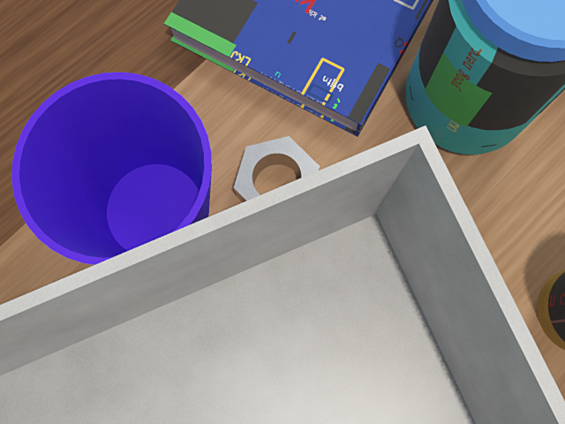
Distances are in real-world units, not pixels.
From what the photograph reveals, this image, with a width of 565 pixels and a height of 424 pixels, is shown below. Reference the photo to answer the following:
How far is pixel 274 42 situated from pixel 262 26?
0.011m

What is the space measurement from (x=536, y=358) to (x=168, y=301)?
181 millimetres

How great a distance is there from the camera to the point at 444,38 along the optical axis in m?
0.268

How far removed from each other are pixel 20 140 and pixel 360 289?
17.4cm

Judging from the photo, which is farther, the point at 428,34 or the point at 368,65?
the point at 368,65

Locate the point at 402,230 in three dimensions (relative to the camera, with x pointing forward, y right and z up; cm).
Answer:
(30.1, 5.5, -0.8)

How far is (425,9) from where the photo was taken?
1.148 feet

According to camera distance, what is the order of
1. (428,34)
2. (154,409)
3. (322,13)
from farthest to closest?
(322,13)
(154,409)
(428,34)

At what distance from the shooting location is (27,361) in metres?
0.321

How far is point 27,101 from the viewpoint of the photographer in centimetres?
36.1

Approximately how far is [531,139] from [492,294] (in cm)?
16.2

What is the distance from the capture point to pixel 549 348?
12.91 inches

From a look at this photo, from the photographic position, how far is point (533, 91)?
0.857ft

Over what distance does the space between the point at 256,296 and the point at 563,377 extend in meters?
0.158

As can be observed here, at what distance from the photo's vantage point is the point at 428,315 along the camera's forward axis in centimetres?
32.1

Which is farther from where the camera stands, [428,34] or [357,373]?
[357,373]

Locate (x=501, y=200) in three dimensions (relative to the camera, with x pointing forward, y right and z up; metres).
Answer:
(0.344, 0.115, 0.006)

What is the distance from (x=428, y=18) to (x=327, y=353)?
193mm

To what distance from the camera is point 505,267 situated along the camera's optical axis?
33.7 cm

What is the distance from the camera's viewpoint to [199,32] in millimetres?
346

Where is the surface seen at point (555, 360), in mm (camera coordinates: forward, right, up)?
(327, 136, -74)

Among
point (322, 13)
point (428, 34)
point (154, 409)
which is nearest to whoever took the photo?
point (428, 34)
